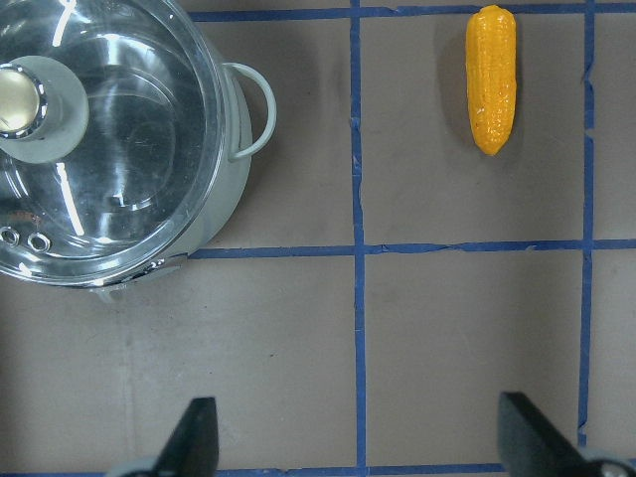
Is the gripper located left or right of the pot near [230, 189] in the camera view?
right
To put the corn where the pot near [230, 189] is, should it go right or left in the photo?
left
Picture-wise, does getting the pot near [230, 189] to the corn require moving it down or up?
up
